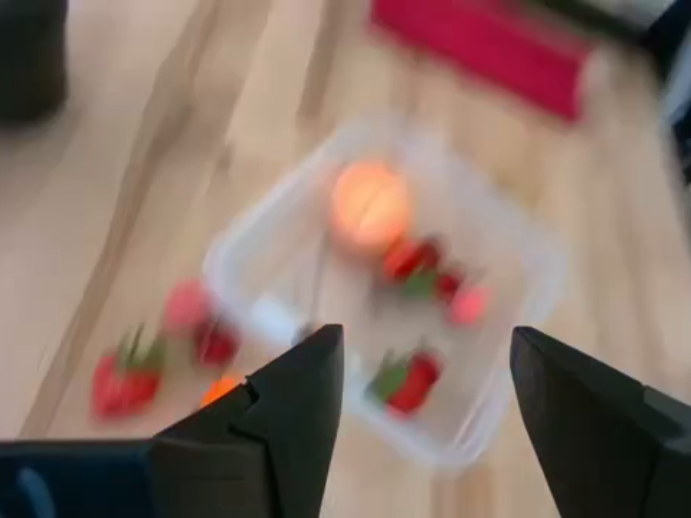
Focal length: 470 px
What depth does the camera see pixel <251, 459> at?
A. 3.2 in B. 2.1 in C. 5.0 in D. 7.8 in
B
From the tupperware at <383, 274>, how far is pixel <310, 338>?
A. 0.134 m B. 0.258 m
B
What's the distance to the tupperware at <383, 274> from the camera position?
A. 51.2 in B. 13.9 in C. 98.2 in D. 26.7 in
B
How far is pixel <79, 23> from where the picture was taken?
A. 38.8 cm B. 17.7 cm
A
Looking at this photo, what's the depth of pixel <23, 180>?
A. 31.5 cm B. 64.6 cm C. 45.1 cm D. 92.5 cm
A
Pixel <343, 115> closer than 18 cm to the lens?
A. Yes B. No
B
